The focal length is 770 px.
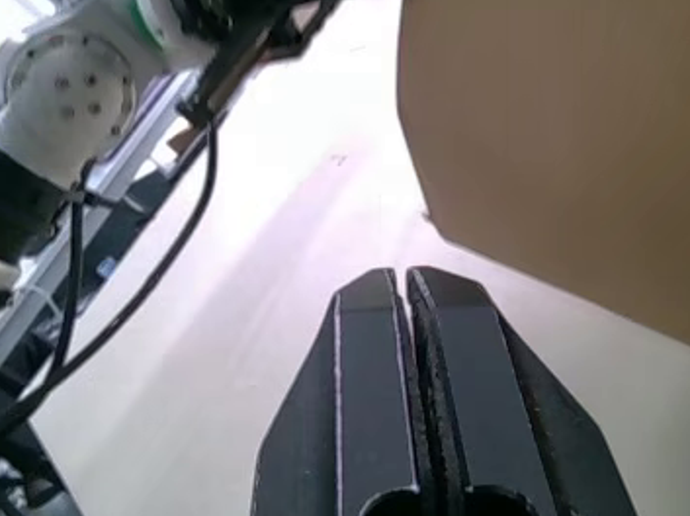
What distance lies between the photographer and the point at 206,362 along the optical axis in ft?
1.399

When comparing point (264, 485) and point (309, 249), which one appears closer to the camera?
point (264, 485)

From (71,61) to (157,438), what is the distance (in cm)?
20.9

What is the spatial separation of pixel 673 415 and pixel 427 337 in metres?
0.154

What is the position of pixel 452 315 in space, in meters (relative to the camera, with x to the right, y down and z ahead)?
(0.011, 0.006, 0.080)

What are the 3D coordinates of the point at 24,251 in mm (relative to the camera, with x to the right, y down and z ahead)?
(-133, -3, 317)

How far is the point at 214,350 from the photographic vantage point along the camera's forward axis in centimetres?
42.9

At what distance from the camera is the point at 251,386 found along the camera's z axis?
14.73 inches

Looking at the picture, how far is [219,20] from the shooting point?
26.3cm

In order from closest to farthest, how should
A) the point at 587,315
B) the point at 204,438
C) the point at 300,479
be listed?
the point at 300,479 → the point at 587,315 → the point at 204,438

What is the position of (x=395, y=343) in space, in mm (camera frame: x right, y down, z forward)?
(5, 8, 77)

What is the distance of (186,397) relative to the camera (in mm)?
418

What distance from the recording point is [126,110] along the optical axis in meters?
0.321

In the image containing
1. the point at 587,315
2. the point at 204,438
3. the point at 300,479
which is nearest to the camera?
the point at 300,479

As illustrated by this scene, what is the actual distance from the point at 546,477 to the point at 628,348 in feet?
0.577

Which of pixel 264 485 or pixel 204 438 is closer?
pixel 264 485

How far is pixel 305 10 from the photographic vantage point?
0.258 metres

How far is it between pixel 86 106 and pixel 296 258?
0.158 metres

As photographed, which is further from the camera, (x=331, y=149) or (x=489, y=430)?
(x=331, y=149)

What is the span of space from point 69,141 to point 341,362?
265 mm

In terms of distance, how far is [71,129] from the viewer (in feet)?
1.005

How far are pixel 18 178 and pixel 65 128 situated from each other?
0.089 feet

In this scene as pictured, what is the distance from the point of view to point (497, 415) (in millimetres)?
68
